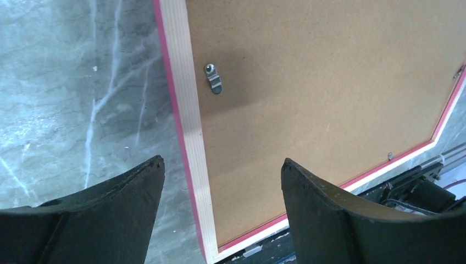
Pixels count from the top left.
end effector tip to the brown board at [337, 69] distance (inches): 5.9
